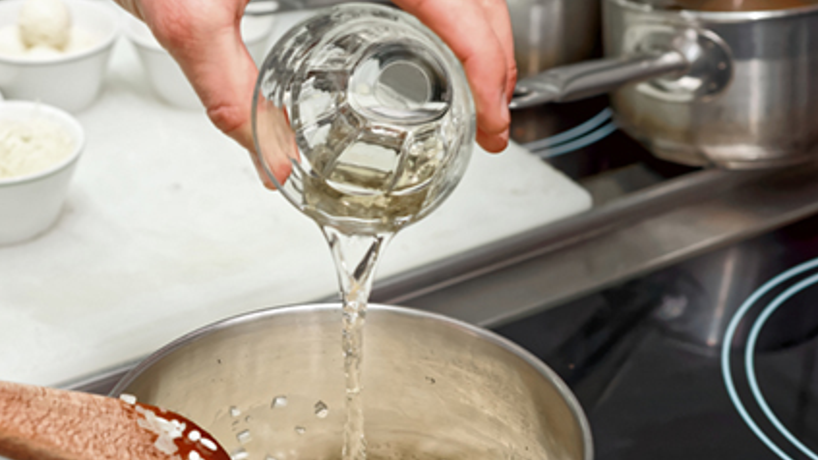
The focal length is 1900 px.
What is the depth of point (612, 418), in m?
0.75
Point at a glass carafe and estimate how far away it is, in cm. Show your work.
Pixel: (362, 118)
Edge pixels: (321, 12), (403, 227)
Apparent size = √((403 - 321)² + (227 - 12)²) = 230 px
Actual size ≈ 8.0 cm
Depth = focal length × actual size / apparent size = 1900 × 8.0 / 230 = 66.1 cm
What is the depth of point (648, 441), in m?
0.74
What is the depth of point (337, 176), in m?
0.66
